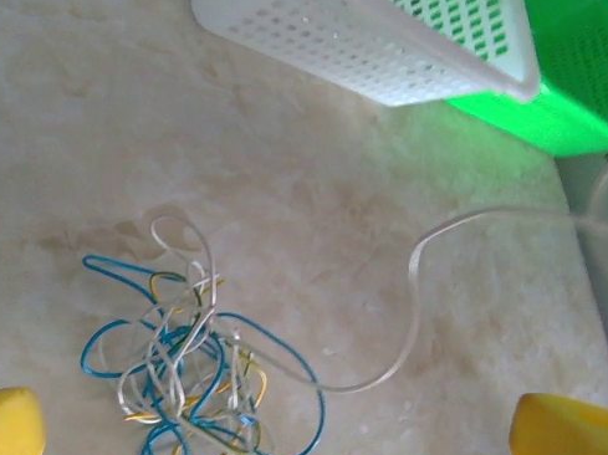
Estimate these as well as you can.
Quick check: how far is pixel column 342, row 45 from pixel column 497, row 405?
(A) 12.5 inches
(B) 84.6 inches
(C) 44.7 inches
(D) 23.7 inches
(A) 12.5 inches
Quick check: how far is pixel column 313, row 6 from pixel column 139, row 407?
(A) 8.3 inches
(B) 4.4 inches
(A) 8.3 inches
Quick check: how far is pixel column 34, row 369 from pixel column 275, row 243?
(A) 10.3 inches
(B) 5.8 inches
(B) 5.8 inches
